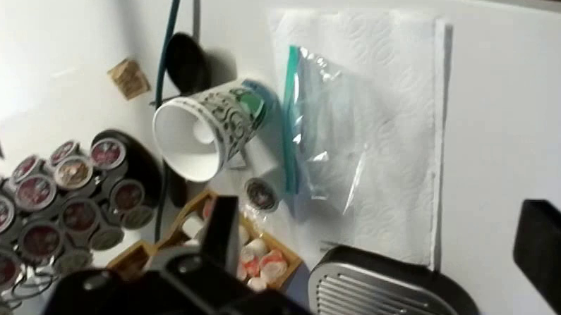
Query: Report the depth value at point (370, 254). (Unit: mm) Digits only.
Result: 692
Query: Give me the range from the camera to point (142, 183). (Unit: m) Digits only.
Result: 0.861
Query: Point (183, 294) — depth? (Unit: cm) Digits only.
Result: 10.6
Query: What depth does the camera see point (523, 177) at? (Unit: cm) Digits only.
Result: 51.8
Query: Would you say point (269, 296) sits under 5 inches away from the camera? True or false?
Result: True.
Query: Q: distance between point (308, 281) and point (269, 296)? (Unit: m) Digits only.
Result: 0.674
